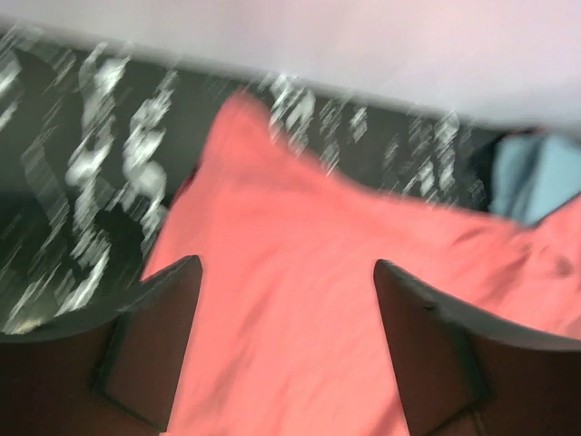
- Looking at the image, is the grey-blue cloth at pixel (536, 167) situated on the gripper's left or right?
- right
- Distance the end effector must still advance to draw even with the grey-blue cloth?
- approx. 10.0 inches
- Would you say the red t-shirt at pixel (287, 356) is less than 4 inches from the gripper's fingertips?
- no
